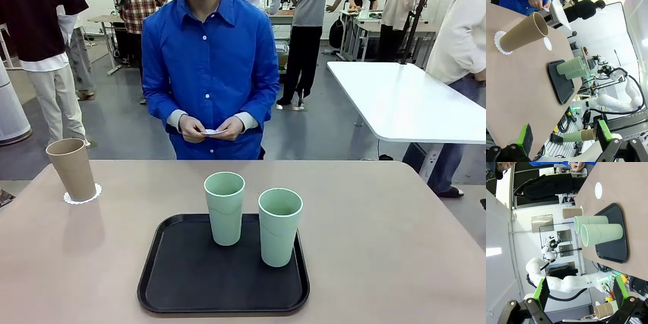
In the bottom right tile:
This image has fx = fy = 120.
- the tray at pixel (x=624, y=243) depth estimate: 45cm
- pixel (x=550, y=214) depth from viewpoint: 429cm
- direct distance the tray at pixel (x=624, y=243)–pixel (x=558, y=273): 349cm
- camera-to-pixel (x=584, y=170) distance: 255cm
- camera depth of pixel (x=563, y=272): 379cm
